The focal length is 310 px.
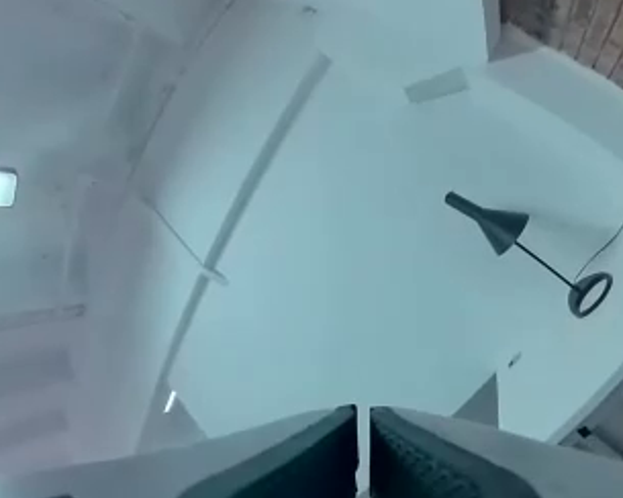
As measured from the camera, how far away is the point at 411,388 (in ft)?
3.422

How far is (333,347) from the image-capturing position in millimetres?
1218

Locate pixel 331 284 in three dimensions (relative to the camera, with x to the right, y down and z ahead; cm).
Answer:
(8.0, 14.3, 121.8)

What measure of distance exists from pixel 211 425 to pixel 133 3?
91.91 inches

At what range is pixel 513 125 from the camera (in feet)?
2.763

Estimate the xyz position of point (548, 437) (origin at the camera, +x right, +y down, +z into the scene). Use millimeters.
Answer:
(385, 322, 370)

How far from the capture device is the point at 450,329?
0.969 meters

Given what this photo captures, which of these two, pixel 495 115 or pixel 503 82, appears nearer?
pixel 503 82

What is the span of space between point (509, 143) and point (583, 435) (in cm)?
86.6

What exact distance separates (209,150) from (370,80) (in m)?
0.871

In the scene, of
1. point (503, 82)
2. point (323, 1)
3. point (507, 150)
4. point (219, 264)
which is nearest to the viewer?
point (503, 82)

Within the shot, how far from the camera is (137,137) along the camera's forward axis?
187.3cm

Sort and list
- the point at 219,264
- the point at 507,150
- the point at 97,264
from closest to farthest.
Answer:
the point at 507,150, the point at 219,264, the point at 97,264

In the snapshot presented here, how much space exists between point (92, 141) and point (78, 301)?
5.123 ft

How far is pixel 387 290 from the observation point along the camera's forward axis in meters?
1.095

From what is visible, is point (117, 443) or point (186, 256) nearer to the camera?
point (186, 256)

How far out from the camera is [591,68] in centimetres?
57.8

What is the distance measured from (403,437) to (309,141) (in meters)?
1.297

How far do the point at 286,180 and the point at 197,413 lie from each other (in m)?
1.507

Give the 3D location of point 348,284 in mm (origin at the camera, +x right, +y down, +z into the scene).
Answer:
(141, 139, 1180)

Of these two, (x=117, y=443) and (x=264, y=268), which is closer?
(x=264, y=268)

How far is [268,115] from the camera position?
132.2 centimetres

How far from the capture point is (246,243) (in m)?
1.465
